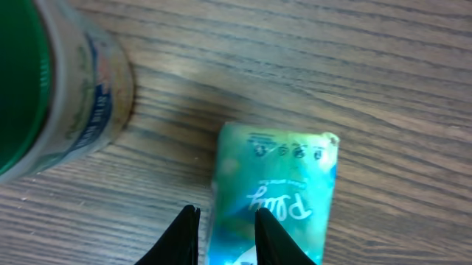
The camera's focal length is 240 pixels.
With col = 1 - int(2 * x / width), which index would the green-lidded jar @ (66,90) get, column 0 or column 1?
column 1
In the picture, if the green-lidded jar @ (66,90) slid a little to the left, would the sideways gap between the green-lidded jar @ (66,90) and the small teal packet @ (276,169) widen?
yes
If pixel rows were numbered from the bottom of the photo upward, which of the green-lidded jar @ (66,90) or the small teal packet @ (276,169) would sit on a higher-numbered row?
the green-lidded jar
